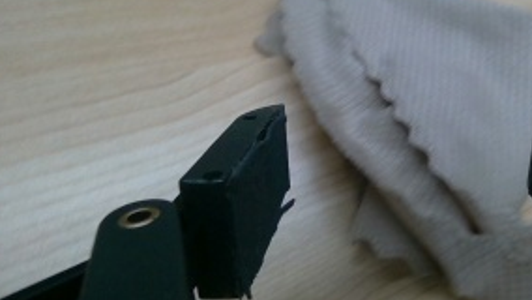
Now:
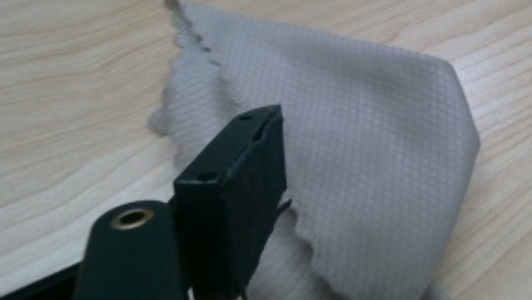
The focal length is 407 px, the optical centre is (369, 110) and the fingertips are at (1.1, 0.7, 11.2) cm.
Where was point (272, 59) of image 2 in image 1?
[373, 1]
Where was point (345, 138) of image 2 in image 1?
[446, 74]
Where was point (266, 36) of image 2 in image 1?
out of view
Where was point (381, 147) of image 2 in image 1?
[479, 86]
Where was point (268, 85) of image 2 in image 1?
[370, 22]
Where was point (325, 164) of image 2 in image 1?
[431, 92]
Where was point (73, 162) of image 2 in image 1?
[187, 66]
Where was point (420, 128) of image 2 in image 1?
[516, 75]
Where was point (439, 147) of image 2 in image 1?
out of view
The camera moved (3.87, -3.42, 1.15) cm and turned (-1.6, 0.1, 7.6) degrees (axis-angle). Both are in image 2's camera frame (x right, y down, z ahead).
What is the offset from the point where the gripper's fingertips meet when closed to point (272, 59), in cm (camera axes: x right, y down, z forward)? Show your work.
Match in image 1: (373, 1)
Lens distortion: small
Corrected for the turn = (373, 1) rotated by (1.6, -0.1, -7.6) degrees = (357, -11)
Parallax in x = 357 - 272 = 85 px
Pixels from centre = 357 - 369 = -12 px
Depth = (focal length * move right - pixels from centre * move ahead) / parallax = (407 * 3.87 - (-12) * 1.15) / 85 = (1575.09 - (-13.8)) / 85 = 1588.89 / 85 = 18.7 cm
Right of the camera = (x - centre x) * depth / focal length = (272 - 369) * 18.7 / 407 = -4.5 cm
Down from the camera = (y - centre y) * depth / focal length = (59 - 110) * 18.7 / 407 = -2.3 cm
Offset = (right, down, depth) - fingertips = (-4.5, -2.3, 18.7) - (1.1, 0.7, 11.2) = (-5.6, -3.0, 7.5) cm
Between the fingers? no
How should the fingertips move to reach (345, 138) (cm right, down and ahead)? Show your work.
Match in image 1: (446, 74)
Lens distortion: small
Corrected for the turn = (446, 74) rotated by (1.6, -0.1, -7.6) degrees = (439, 53)
Parallax in x = 439 - 345 = 94 px
Pixels from centre = 439 - 369 = 70 px
Depth = (focal length * move right - pixels from centre * move ahead) / parallax = (407 * 3.87 - 70 * 1.15) / 94 = (1575.09 - 80.5) / 94 = 1494.59 / 94 = 15.9 cm
Right of the camera = (x - centre x) * depth / focal length = (345 - 369) * 15.9 / 407 = -0.9 cm
Down from the camera = (y - centre y) * depth / focal length = (138 - 110) * 15.9 / 407 = 1.1 cm
Offset = (right, down, depth) - fingertips = (-0.9, 1.1, 15.9) - (1.1, 0.7, 11.2) = (-2.0, 0.4, 4.7) cm
Between the fingers? no
